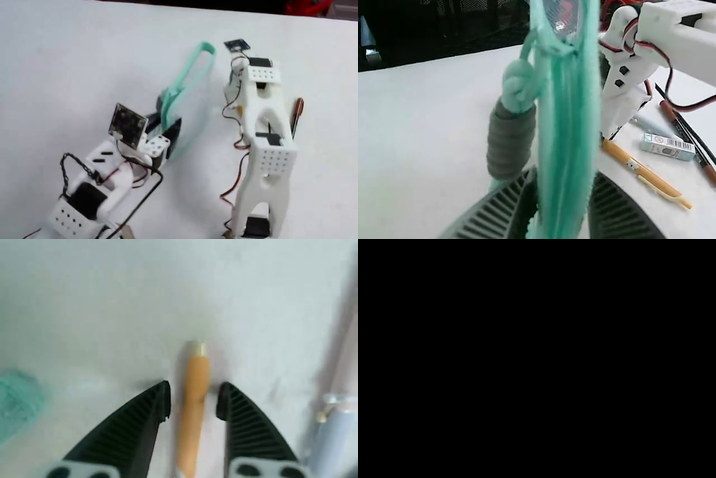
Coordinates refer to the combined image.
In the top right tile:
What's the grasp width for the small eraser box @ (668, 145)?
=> 2.3 centimetres
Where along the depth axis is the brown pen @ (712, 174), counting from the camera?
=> 31.5 centimetres
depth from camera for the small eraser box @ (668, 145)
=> 33.3 centimetres
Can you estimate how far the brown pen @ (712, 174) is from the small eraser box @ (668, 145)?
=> 5.5 centimetres
